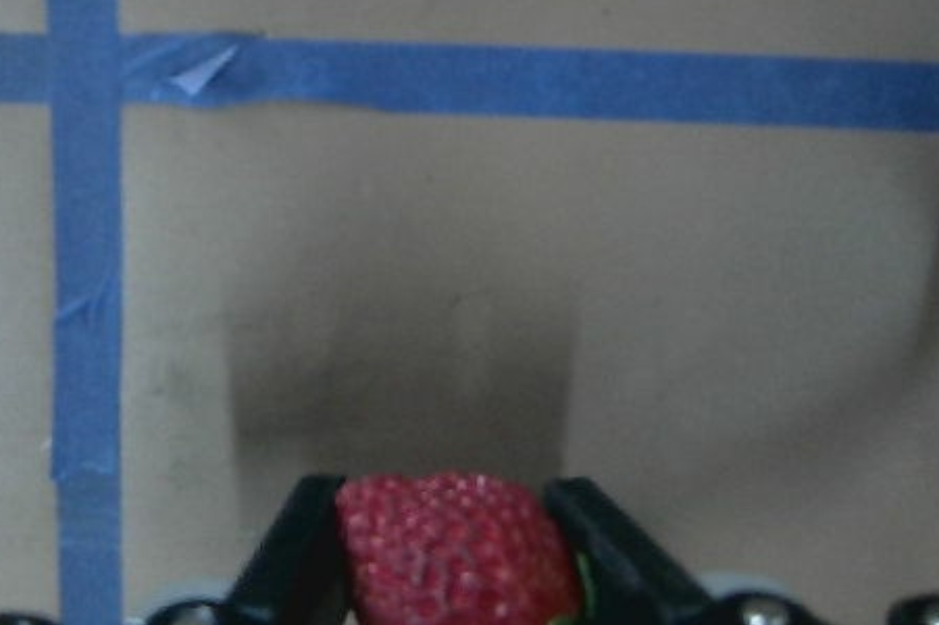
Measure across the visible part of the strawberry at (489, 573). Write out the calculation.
Real size ≈ 3.0 cm
Edges: (352, 573), (575, 573)
Size in the image = 575 - 352 = 223 px
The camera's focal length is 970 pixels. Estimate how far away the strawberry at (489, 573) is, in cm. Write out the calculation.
Depth = focal length × real size / size in the image = 970 × 3.0 / 223 = 13.0 cm
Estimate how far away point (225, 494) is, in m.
0.151
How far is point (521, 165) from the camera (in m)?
0.141
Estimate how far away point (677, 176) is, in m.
0.141
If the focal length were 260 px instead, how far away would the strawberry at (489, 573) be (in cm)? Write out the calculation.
Depth = focal length × real size / size in the image = 260 × 3.0 / 223 = 3.5 cm
